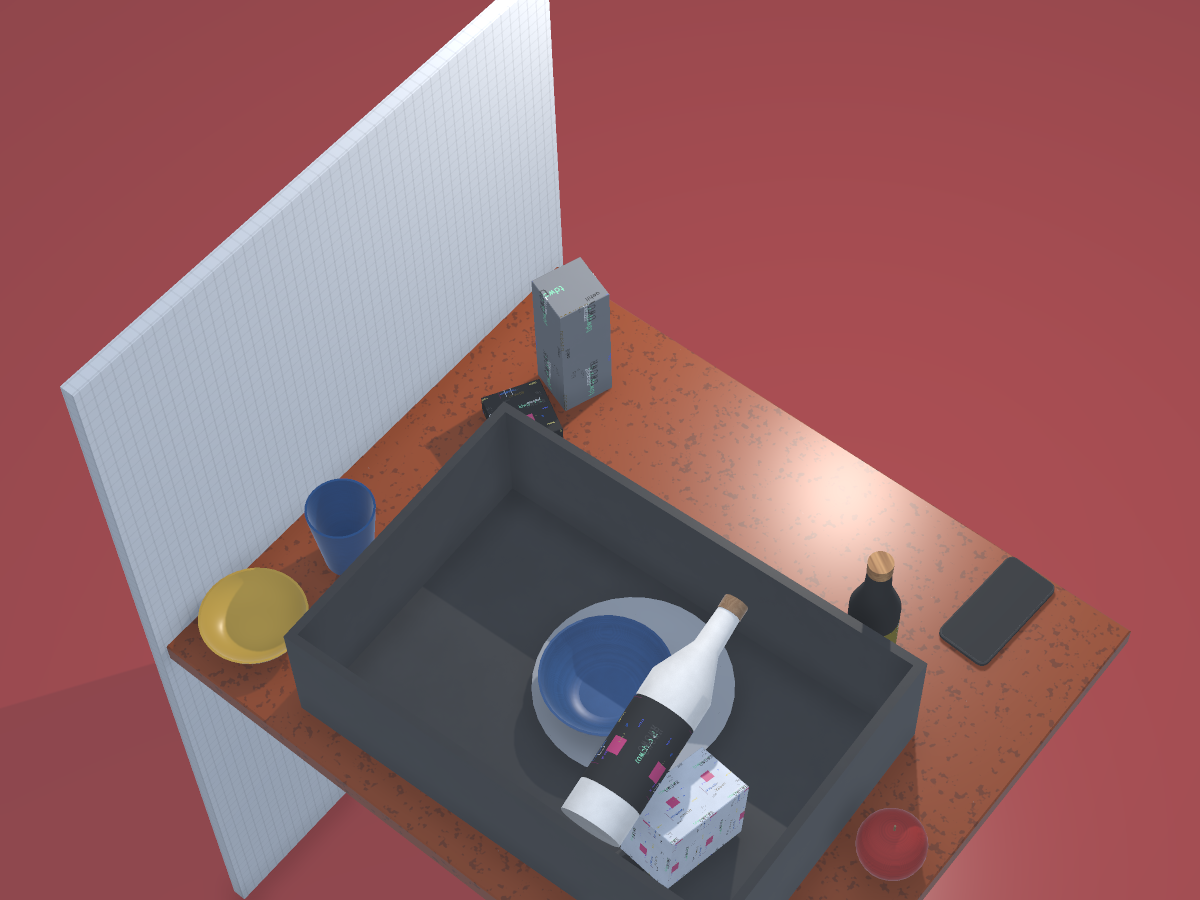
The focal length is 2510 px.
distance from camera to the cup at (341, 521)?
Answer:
approximately 3.07 metres
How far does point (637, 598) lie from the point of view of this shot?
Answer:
approximately 3.01 metres
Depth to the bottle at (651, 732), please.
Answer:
approximately 2.72 metres
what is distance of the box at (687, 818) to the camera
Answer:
approximately 2.76 metres
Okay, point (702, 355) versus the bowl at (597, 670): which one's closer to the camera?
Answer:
the bowl at (597, 670)
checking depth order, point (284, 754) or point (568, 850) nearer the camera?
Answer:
point (568, 850)
